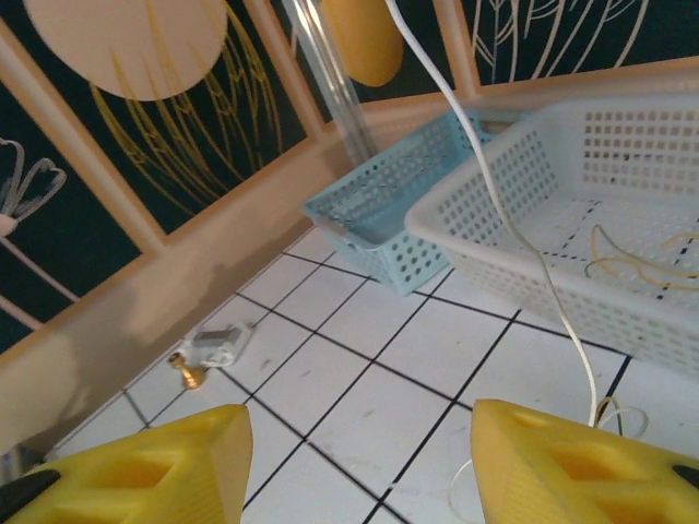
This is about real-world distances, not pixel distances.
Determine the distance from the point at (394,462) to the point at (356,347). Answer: 14.2 centimeters.
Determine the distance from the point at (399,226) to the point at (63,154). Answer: 45.5 centimeters.
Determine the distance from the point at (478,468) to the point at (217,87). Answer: 70.2 centimeters.
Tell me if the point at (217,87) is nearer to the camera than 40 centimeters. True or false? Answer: False.
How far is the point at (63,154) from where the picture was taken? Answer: 55.6 centimeters.
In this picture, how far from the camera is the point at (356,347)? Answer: 46.4 centimeters.
